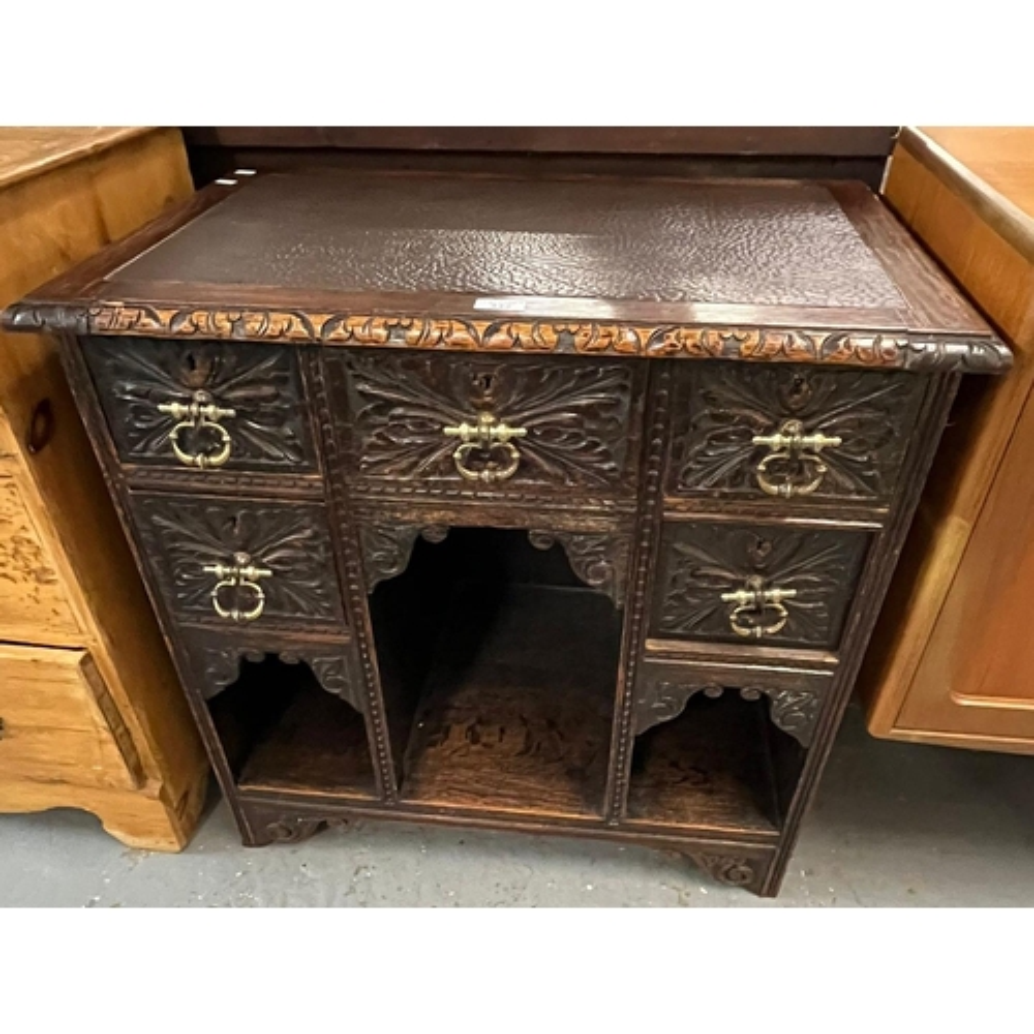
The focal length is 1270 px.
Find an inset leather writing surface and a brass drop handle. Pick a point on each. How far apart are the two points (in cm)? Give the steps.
Inset leather writing surface: pixel (526, 240), depth ≈ 117.4 cm
Brass drop handle: pixel (489, 445), depth ≈ 110.2 cm
Gap across the image ≈ 19.5 cm
Depth gap = 117.4 − 110.2 = 7.2 cm
Straight-line distance = √(gap across the image² + depth gap²) = √(19.5² + 7.2²) = 20.8 cm
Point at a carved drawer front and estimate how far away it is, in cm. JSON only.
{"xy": [493, 422], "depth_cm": 109.0}
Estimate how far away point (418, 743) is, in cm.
145.9
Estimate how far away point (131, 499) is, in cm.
117.1
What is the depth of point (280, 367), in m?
1.079
